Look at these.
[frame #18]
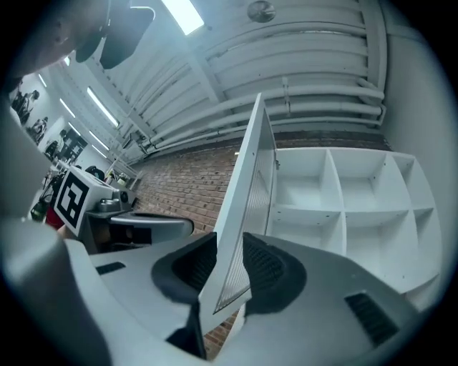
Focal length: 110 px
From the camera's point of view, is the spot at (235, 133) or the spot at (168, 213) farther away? The spot at (235, 133), it's more distant.
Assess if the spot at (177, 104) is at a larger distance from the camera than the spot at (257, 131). yep
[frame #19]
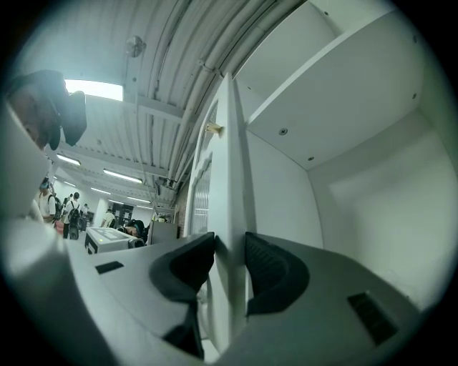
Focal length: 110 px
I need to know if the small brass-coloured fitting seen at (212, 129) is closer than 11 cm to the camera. nope
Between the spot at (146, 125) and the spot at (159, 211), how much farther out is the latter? 102.0 cm more distance.
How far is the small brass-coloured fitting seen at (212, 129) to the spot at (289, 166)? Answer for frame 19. It's about 16.1 cm.
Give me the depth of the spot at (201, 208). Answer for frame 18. 89.8 cm.
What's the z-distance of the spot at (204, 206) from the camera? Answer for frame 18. Depth: 90.4 cm.
